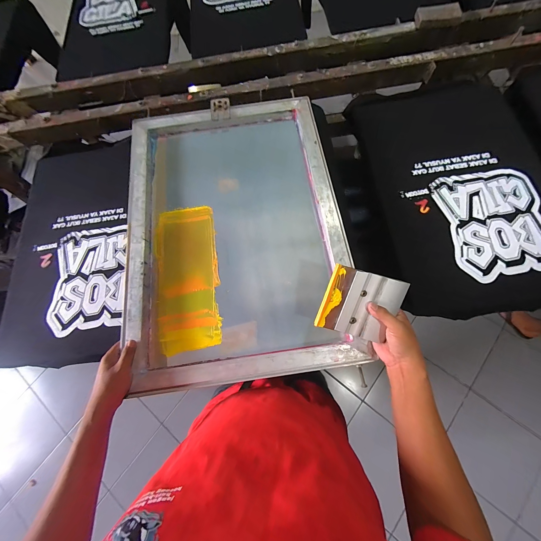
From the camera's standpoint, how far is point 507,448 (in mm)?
1177

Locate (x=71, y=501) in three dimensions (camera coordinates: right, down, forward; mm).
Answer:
(-286, 332, 329)

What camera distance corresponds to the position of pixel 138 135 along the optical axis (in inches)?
22.84

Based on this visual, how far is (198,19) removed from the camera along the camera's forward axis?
2.651ft

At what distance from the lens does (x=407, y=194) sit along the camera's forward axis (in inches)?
22.59

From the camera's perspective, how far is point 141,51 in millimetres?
858

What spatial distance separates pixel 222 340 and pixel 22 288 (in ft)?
1.802

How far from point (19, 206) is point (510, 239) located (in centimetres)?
165.8

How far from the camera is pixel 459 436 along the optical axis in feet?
4.332

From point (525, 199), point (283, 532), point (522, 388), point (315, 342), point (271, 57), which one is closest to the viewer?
point (283, 532)

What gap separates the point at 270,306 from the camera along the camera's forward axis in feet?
1.575

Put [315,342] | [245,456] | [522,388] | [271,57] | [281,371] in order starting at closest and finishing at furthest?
1. [245,456]
2. [281,371]
3. [315,342]
4. [271,57]
5. [522,388]

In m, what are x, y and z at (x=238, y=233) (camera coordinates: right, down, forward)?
(-0.073, -0.087, 0.533)

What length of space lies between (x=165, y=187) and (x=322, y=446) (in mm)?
604

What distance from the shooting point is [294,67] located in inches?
28.76

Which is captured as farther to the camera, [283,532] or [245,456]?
[245,456]

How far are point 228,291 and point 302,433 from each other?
0.937 feet

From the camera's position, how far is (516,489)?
1091mm

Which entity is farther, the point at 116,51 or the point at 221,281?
the point at 116,51

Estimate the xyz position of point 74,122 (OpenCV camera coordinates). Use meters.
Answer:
(-0.552, -0.418, 0.644)

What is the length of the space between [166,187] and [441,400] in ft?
5.522

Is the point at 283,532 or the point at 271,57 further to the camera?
the point at 271,57

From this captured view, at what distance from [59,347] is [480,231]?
101.3 centimetres
